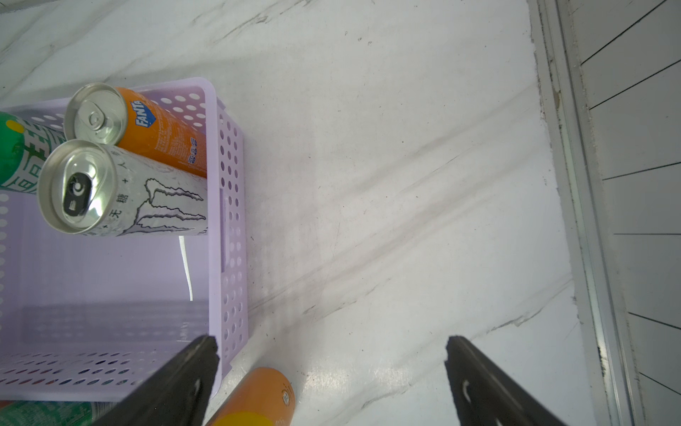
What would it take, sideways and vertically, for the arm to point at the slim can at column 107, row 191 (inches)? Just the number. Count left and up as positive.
(+5.3, +1.4)

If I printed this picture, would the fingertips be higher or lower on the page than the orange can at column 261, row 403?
higher

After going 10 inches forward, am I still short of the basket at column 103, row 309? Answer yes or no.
no

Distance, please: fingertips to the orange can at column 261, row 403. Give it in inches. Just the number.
6.4

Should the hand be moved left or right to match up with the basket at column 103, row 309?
left

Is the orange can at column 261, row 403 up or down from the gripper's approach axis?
down

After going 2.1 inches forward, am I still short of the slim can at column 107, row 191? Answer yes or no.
yes

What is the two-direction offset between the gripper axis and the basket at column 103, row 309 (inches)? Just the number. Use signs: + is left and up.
(+11.2, -5.6)

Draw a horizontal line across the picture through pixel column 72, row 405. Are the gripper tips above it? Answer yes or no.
yes

